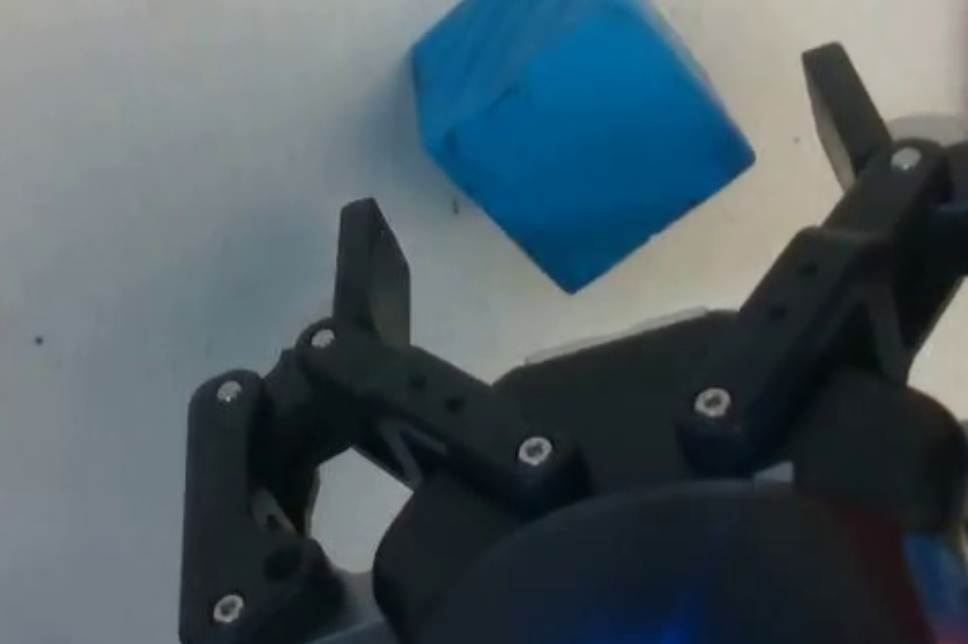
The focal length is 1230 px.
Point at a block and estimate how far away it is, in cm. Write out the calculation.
Location: (569, 113)
Endpoints: (464, 191), (669, 29)
Size in the image = √((669 − 464)² + (191 − 29)²) = 261 px
Actual size ≈ 4.8 cm
Depth = focal length × actual size / size in the image = 1230 × 4.8 / 261 = 22.6 cm
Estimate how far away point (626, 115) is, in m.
0.229
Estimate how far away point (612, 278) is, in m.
0.326
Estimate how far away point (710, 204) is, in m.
0.315
